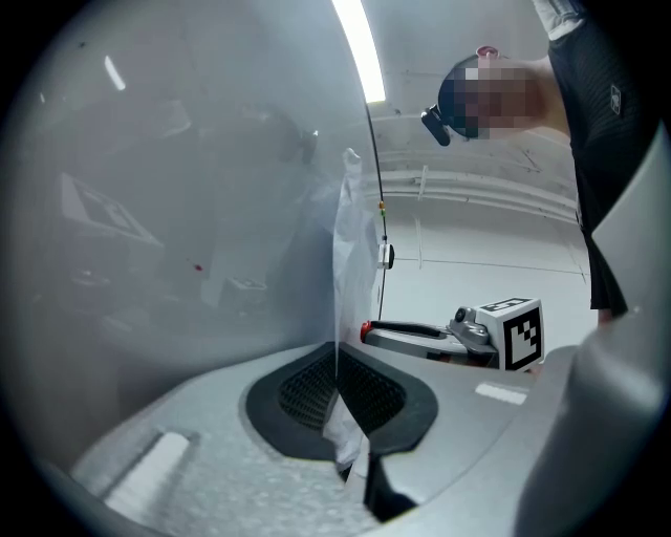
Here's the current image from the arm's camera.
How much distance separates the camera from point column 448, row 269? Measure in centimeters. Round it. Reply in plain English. From where the picture was taken, point column 448, row 269 is about 143 centimeters away.
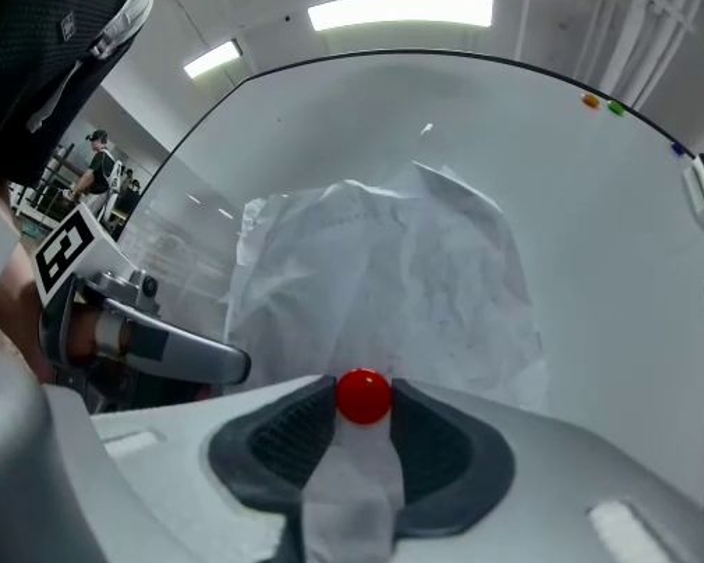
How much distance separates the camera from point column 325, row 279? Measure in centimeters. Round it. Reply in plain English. From where the picture was taken, point column 325, row 279 is about 16 centimeters away.
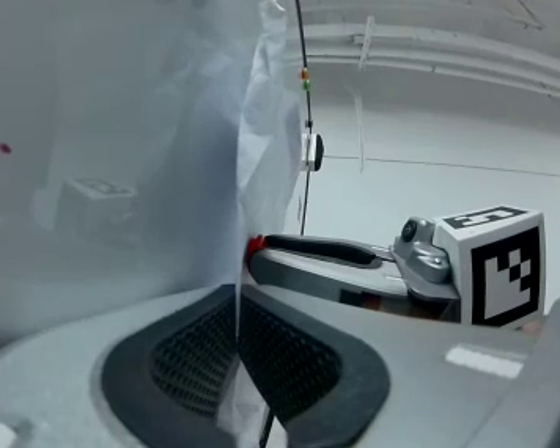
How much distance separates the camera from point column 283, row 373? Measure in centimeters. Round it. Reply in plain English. From where the picture was taken, point column 283, row 373 is about 9 centimeters away.
